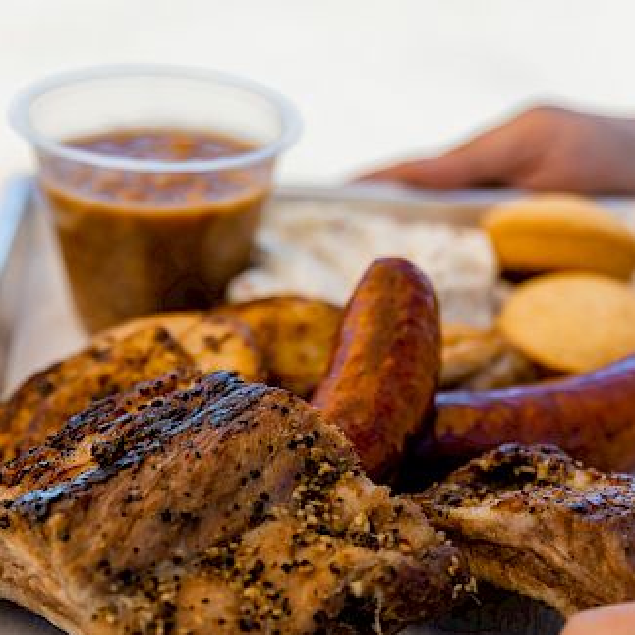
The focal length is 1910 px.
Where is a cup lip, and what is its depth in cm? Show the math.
Position in the image: (154, 71)
Opposite edges: (8, 115), (299, 126)
Span in pixels = sqrt((299 - 8)^2 + (126 - 115)^2) = 291 px
Actual span: about 9.7 cm
Distance from the camera = focal length * actual span / span in pixels = 1910 * 9.7 / 291 = 63.7 cm
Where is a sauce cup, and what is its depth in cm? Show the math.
Position in the image: (152, 181)
Opposite edges: (99, 329), (193, 69)
Span in pixels = sqrt((193 - 99)^2 + (329 - 69)^2) = 276 px
Actual span: about 9.1 cm
Distance from the camera = focal length * actual span / span in pixels = 1910 * 9.1 / 276 = 63.0 cm
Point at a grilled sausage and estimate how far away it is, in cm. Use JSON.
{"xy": [575, 413], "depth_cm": 54.7}
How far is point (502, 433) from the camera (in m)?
0.54
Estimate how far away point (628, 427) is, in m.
0.56
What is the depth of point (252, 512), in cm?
47.1
